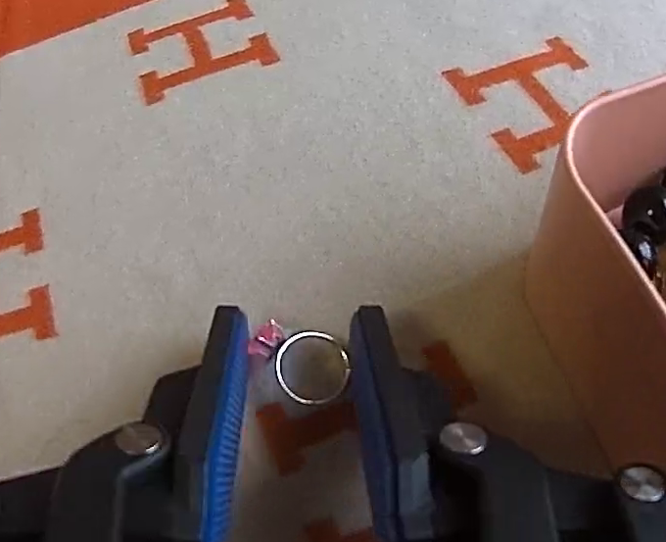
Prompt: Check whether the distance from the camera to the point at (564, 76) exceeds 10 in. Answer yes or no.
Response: no

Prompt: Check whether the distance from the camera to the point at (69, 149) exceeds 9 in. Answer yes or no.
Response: no

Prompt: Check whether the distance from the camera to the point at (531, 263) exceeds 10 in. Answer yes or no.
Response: no

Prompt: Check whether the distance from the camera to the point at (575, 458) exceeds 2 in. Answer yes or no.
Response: yes

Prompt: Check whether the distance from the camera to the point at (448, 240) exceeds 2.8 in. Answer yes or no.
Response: yes

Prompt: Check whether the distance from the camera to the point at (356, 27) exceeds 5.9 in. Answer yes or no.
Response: yes

